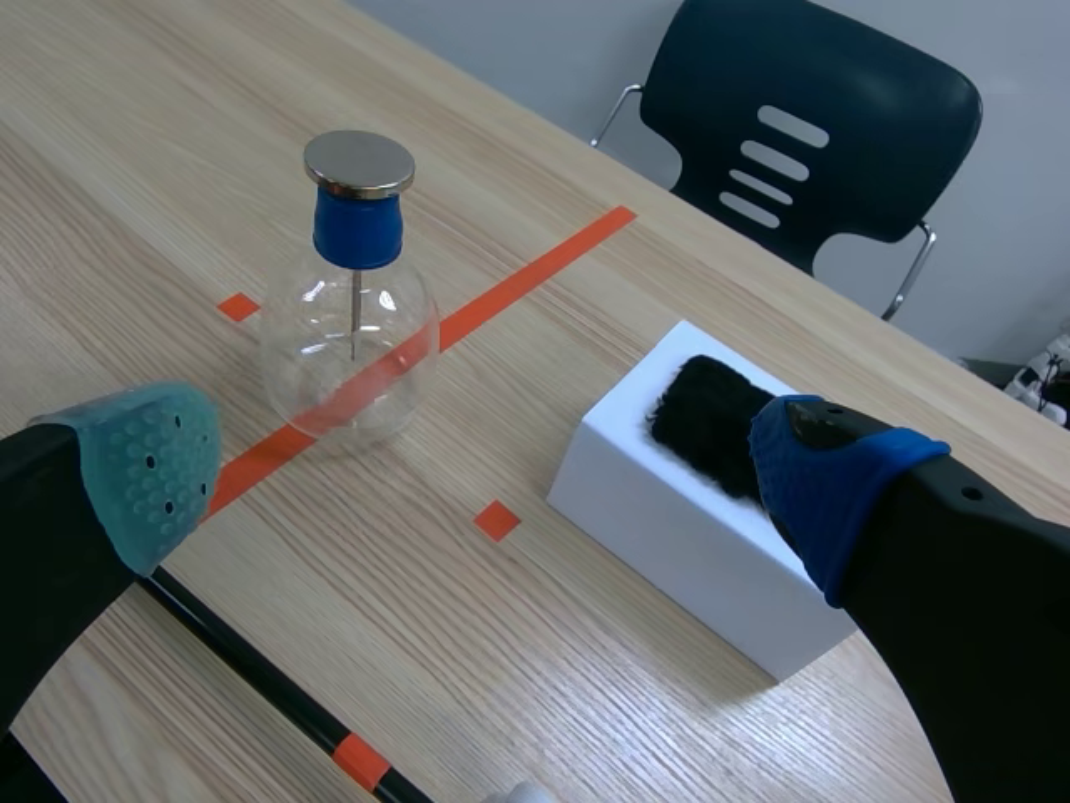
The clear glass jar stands 0.15 m high.
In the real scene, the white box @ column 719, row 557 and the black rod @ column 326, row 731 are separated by 0.18 m, point to point.
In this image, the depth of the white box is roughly 0.31 m.
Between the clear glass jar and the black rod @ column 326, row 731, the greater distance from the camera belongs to the clear glass jar.
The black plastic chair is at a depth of 0.96 m.
